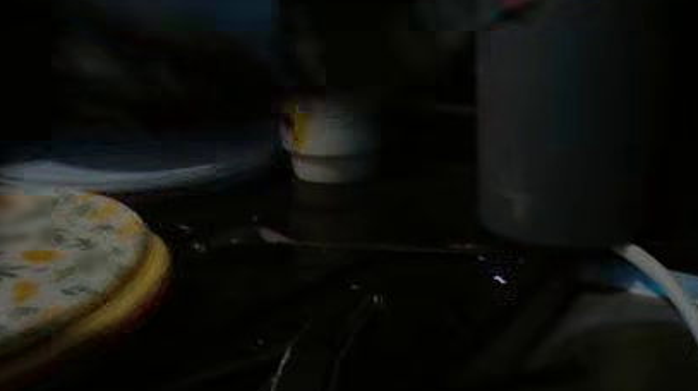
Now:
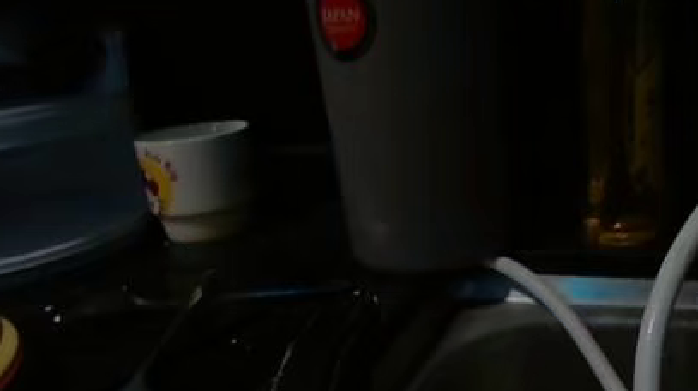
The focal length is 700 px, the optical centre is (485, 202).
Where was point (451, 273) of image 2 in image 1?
[578, 254]
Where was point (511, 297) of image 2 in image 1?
[635, 288]
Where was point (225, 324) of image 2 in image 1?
[351, 272]
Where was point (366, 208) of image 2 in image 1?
[502, 175]
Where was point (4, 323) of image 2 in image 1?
[153, 236]
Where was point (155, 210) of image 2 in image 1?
[286, 145]
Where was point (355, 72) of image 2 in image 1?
[516, 34]
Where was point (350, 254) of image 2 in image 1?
[474, 218]
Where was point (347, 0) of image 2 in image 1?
out of view
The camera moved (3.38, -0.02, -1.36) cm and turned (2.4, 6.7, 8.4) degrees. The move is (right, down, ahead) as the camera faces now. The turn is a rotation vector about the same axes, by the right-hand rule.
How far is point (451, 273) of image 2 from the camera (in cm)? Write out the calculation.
In image 1: (578, 254)
Lens distortion: small
Corrected for the turn = (578, 254) rotated by (-2.4, -6.7, -8.4) degrees = (505, 275)
Disparity in x = 505 − 451 = 54 px
Pixels from centre = 505 − 485 = 20 px
Depth = (focal length × move right − pixels from centre × move ahead) / disparity = (700 × 3.38 − 20 × (-1.36)) / 54 = (2366 − (-27.2)) / 54 = 2393.2 / 54 = 44.3 cm
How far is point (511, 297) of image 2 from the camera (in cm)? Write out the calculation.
In image 1: (635, 288)
Lens distortion: small
Corrected for the turn = (635, 288) rotated by (-2.4, -6.7, -8.4) degrees = (565, 299)
Disparity in x = 565 − 511 = 54 px
Pixels from centre = 565 − 485 = 80 px
Depth = (focal length × move right − pixels from centre × move ahead) / disparity = (700 × 3.38 − 80 × (-1.36)) / 54 = (2366 − (-108.8)) / 54 = 2474.8 / 54 = 45.8 cm
